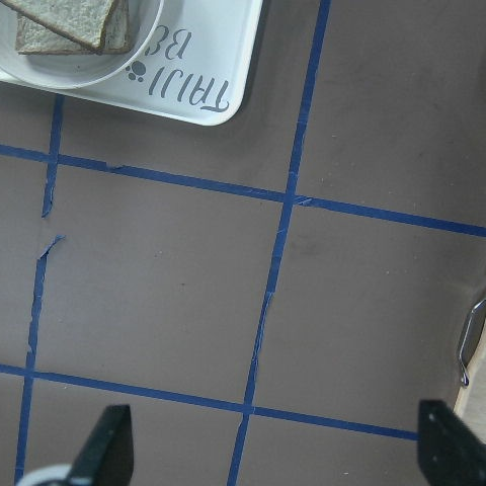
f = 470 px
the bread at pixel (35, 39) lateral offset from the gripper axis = 8.0 in to the left
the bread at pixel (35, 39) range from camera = 17.4 in
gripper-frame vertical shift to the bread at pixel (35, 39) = 8.8 in up
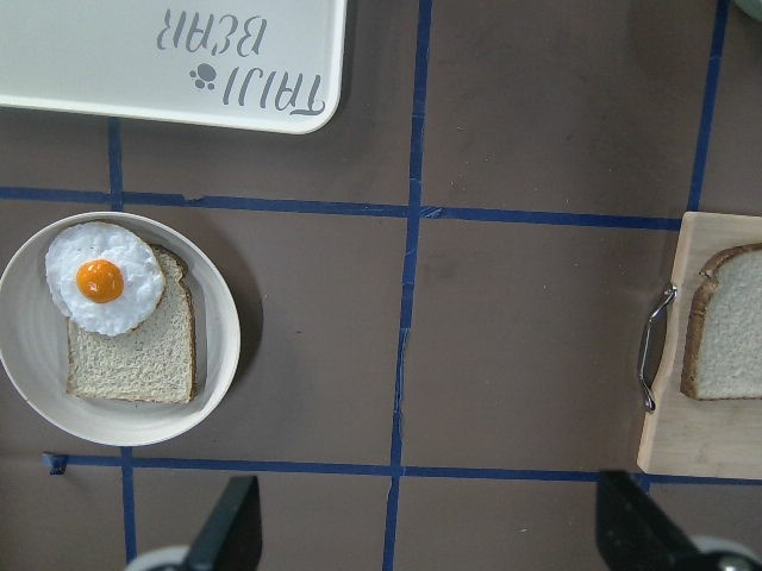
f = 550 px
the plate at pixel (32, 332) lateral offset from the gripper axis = 12.1 in to the left
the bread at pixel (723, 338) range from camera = 18.3 in
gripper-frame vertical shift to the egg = 1.6 in up
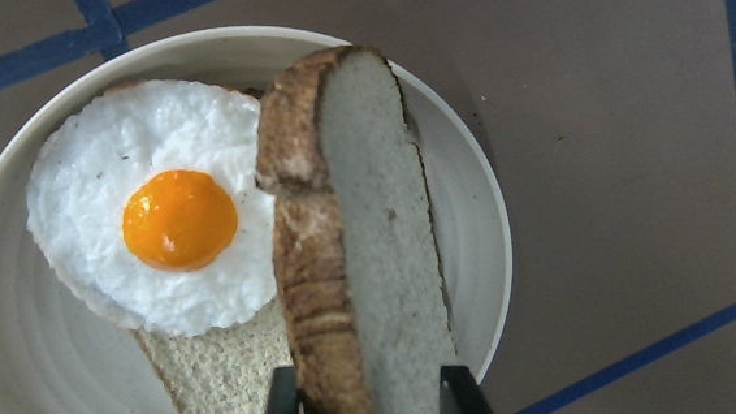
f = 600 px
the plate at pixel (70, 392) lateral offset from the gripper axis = 4.3 in to the left
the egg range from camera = 7.6 in
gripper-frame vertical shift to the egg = 1.7 in up
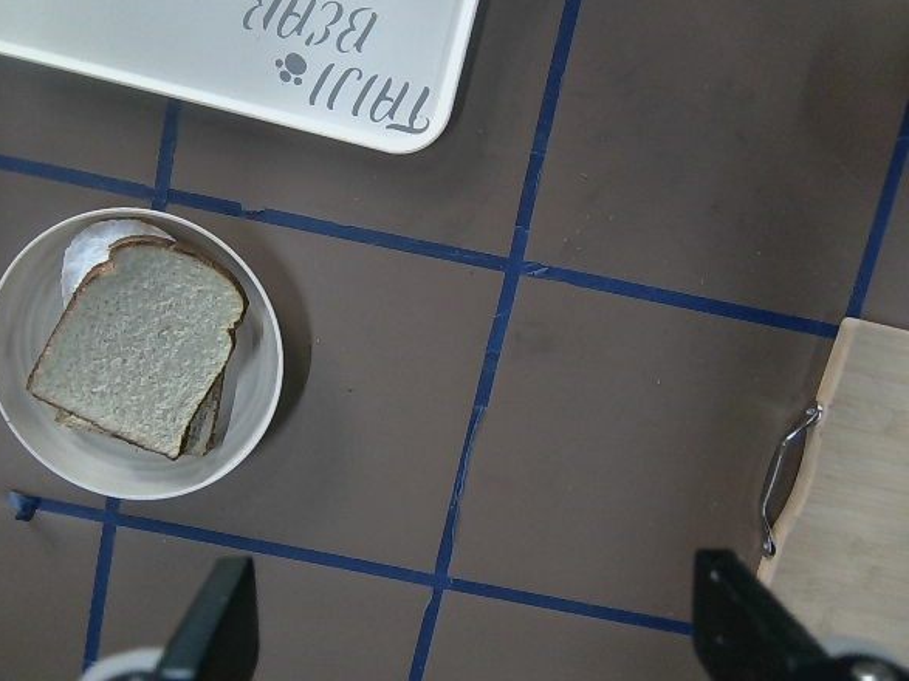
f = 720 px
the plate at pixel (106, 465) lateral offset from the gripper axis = 9.1 in to the left
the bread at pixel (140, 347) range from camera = 18.2 in
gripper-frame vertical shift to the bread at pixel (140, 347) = 0.2 in up
